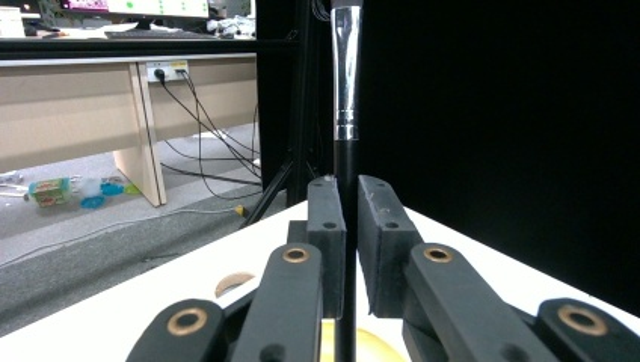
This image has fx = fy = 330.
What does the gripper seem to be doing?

Gripping a brush upright by its handle.

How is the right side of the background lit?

Very dark, almost completely black.

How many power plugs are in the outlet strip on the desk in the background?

There are two plugs in the outlet strip.

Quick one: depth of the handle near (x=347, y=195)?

0.3ft

